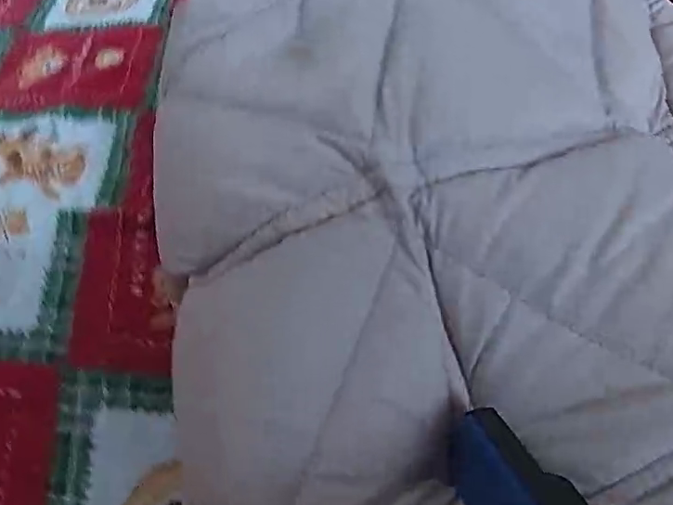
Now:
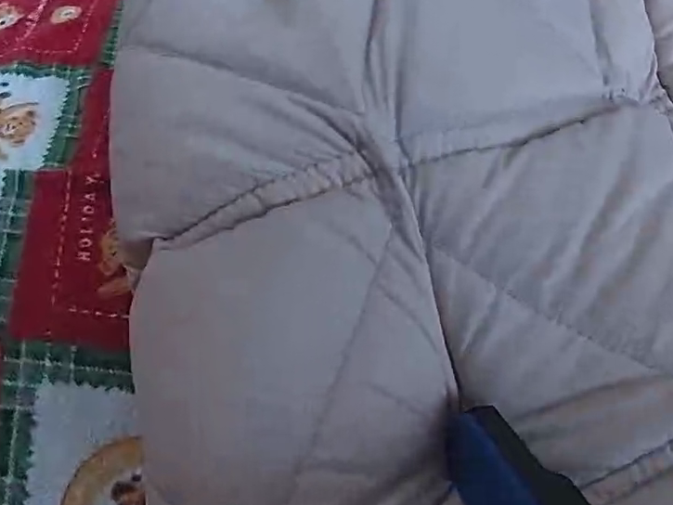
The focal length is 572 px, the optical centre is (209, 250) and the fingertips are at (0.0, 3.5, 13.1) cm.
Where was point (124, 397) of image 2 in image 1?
[172, 420]
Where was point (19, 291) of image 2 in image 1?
[76, 324]
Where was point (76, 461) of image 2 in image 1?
[132, 481]
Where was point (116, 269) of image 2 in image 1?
[166, 302]
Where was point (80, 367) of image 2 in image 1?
[135, 393]
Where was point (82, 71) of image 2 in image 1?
[127, 114]
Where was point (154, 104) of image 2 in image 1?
[190, 147]
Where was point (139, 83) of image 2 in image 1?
[178, 129]
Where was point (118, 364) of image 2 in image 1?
[165, 389]
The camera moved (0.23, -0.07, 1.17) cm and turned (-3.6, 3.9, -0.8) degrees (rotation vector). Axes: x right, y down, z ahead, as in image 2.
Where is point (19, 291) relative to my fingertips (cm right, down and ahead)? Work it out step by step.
Match in image 1: (76, 324)
Lens distortion: too large to triangulate
Depth ≈ 17.4 cm
Right of the camera ≈ -6.1 cm
Down from the camera ≈ 1.3 cm
Offset = (right, down, depth) − fingertips = (-6.1, 1.3, 17.4) − (0.0, 3.5, 13.1) = (-6.1, -2.2, 4.3) cm
Between the fingers? no
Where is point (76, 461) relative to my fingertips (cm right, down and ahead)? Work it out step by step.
Match in image 1: (132, 481)
Lens distortion: noticeable, but triangulation still works here
Corrected for the turn = (132, 481) rotated by (3.6, -3.9, 0.8) degrees = (91, 441)
Disparity in y = 441 − 461 = -20 px
Pixels from centre = 441 − 250 = 191 px
Depth = (focal length × move down − pixels from centre × move ahead) ÷ disparity = (572 × (-0.07) − 191 × 1.17) ÷ (-20) = (-40.04 − 223.47) ÷ (-20) = -263.51 ÷ (-20) = 13.2 cm
Right of the camera ≈ -3.3 cm
Down from the camera ≈ 5.2 cm
Offset = (right, down, depth) − fingertips = (-3.3, 5.2, 13.2) − (0.0, 3.5, 13.1) = (-3.3, 1.7, 0.1) cm
Between the fingers? maybe
